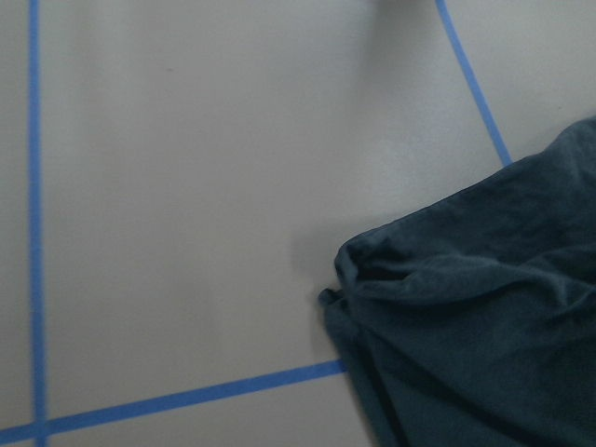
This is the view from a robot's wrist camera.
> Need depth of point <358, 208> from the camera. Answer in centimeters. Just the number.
36.1
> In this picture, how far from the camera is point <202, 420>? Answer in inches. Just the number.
11.8
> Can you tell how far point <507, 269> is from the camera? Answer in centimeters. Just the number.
32.6
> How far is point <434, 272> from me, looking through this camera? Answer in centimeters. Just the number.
33.6
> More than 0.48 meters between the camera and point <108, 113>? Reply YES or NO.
NO
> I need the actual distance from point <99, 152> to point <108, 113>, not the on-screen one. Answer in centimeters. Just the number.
3.9
